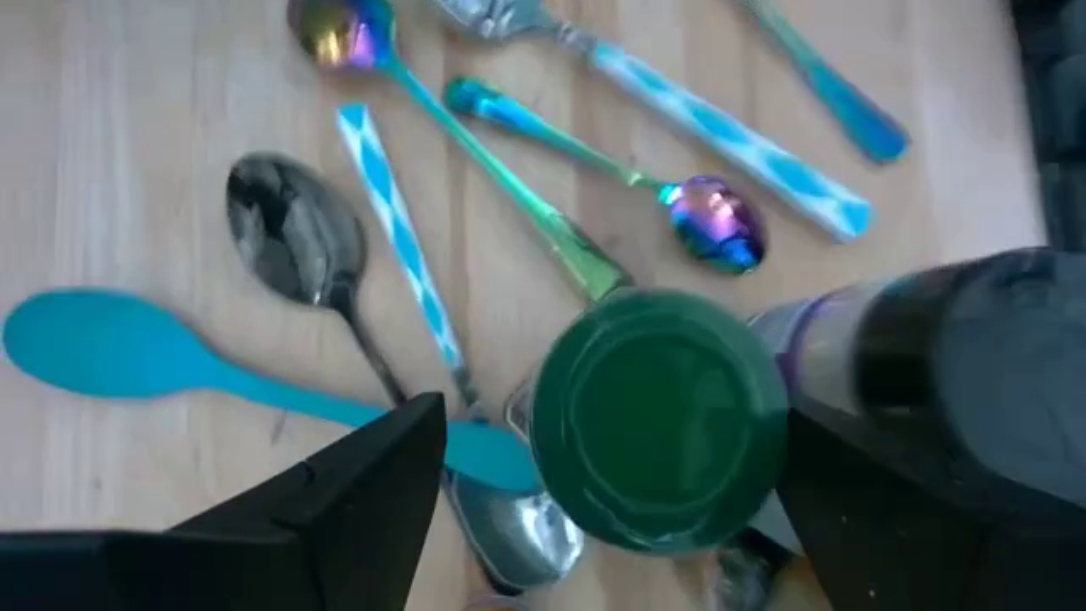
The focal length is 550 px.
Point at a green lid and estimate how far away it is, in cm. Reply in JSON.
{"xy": [657, 399], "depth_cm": 9.0}
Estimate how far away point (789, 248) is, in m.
0.209
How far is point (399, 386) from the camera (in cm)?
19.3
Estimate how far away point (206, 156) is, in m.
0.198
